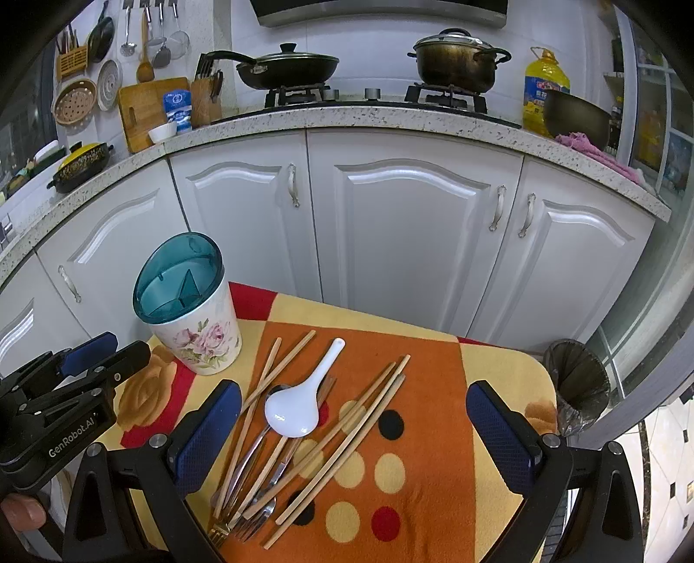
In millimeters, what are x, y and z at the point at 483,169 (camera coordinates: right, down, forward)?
(261, -269, 422)

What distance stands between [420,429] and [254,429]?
6.91 inches

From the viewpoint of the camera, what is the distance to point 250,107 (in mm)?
888

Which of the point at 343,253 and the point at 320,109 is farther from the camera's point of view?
the point at 343,253

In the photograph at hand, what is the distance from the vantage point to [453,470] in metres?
0.214

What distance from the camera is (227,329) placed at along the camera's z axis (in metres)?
0.288

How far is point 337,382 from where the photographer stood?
0.297 metres

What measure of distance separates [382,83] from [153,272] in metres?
0.991

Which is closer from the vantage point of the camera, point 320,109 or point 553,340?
point 320,109

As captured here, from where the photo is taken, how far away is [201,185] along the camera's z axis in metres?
0.605

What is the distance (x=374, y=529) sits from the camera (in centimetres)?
17.8

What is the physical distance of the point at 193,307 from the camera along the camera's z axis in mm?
227

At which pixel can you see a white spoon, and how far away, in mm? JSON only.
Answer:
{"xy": [299, 401], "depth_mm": 255}

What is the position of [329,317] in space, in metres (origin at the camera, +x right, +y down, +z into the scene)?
(-0.027, 0.014, 0.370)

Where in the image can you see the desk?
[499, 390]

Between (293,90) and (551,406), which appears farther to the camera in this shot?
(293,90)

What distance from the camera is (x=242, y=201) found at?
619 mm

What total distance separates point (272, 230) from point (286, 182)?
14.9 centimetres

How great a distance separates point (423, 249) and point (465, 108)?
1.437ft
